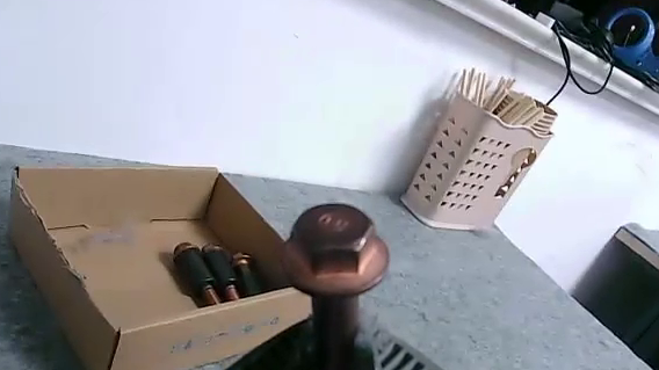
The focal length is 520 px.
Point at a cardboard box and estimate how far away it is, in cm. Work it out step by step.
Location: (96, 233)
Opposite edges: (47, 299), (250, 205)
Apparent size = √((250 − 47)² + (299 − 205)²) = 224 px
Actual size ≈ 16.8 cm
Depth = focal length × actual size / apparent size = 520 × 16.8 / 224 = 39.0 cm
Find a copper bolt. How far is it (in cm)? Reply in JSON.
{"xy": [334, 258], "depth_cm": 10.1}
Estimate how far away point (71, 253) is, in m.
0.367
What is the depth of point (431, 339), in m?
0.475
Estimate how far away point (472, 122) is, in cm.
66.1
